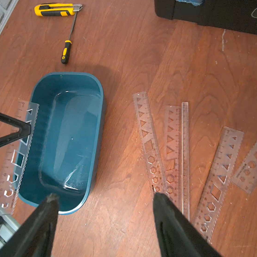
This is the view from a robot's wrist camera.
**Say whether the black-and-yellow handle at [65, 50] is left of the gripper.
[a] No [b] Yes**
[b] Yes

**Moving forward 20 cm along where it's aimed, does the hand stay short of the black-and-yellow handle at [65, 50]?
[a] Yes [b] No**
[a] Yes

